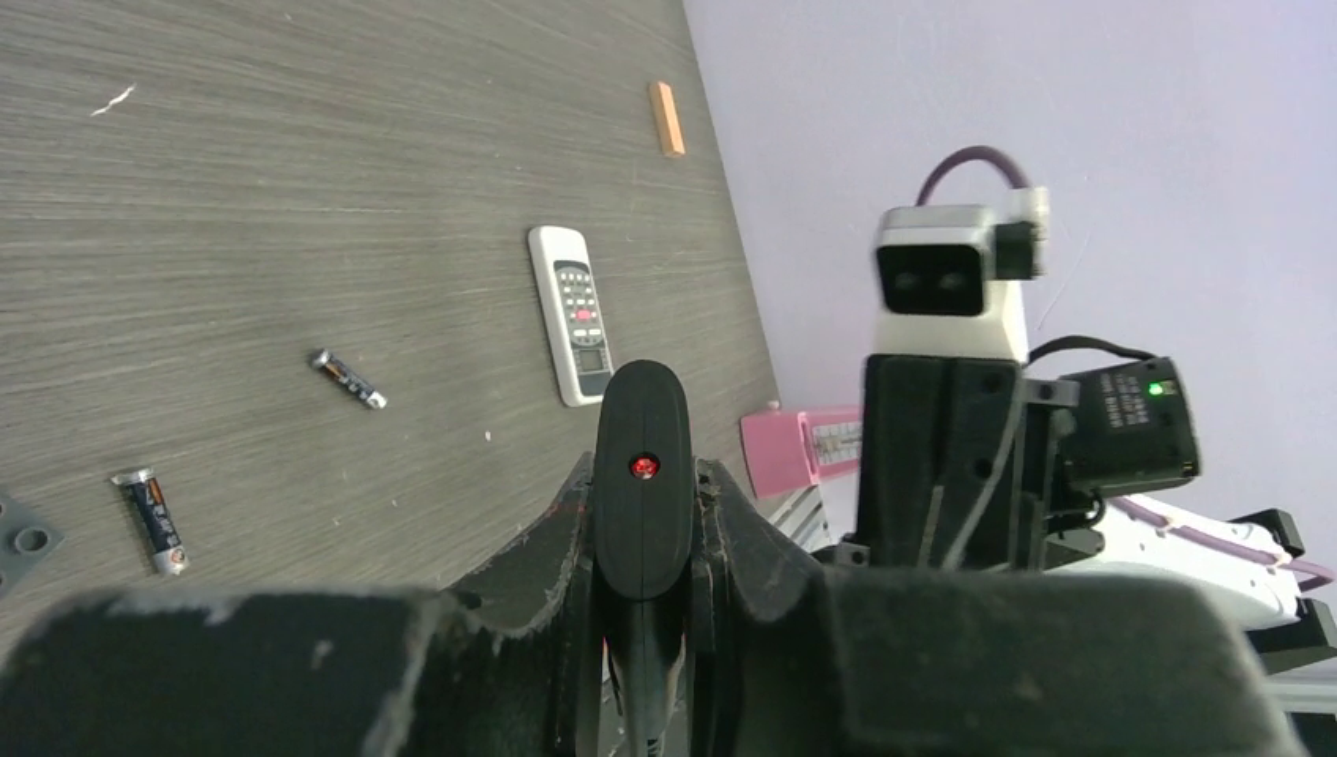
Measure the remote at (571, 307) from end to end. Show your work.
Real size ≈ 13.3 cm
Edge pixels: (554, 226), (591, 402)
Size in the image = √((591 − 554)² + (402 − 226)²) = 180 px
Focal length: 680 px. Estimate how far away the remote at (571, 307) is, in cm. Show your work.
Depth = focal length × real size / size in the image = 680 × 13.3 / 180 = 50.2 cm
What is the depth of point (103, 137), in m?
0.273
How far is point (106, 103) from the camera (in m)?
0.277
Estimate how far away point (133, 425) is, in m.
0.264
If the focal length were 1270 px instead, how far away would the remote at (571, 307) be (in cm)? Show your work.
Depth = focal length × real size / size in the image = 1270 × 13.3 / 180 = 93.8 cm
